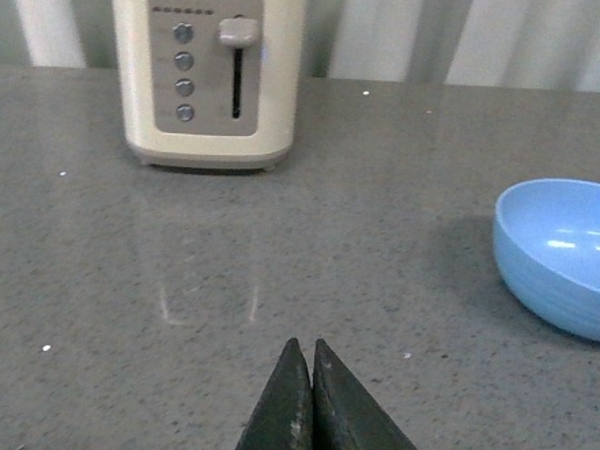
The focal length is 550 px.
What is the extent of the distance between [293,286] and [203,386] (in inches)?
4.07

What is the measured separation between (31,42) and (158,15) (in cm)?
39.8

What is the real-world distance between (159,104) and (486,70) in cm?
49.3

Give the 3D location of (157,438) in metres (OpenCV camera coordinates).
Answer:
(-0.069, 0.104, 0.254)

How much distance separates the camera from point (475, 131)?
631 mm

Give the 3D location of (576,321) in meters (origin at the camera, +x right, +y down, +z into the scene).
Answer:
(0.153, 0.054, 0.315)

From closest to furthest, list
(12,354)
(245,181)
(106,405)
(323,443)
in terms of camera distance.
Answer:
1. (323,443)
2. (106,405)
3. (12,354)
4. (245,181)

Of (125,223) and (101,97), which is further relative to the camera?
(101,97)

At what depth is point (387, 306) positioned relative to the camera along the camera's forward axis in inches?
14.00

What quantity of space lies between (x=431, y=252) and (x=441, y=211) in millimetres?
66

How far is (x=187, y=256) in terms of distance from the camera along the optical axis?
1.252ft

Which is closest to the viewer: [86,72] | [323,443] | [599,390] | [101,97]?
[323,443]

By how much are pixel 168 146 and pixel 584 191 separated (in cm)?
31.6

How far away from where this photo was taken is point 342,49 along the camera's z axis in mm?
722

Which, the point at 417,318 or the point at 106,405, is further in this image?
the point at 417,318

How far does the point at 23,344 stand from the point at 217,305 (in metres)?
0.116

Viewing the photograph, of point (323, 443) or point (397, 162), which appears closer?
point (323, 443)

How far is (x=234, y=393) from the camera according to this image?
28.3cm

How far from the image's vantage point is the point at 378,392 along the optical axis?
294 millimetres

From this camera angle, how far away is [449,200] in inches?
19.15

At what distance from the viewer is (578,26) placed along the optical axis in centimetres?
73.9

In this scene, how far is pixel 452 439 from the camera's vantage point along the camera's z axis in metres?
0.273

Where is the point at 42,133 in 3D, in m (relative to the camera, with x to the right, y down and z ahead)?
(-0.263, -0.094, 0.535)
